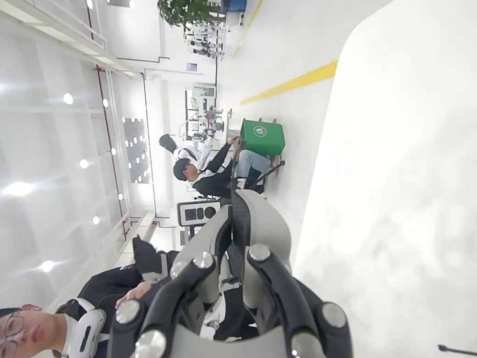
Does a 100 cm opening suffice to grasp the green bin at column 265, row 138 across its width? (yes/no) Yes.
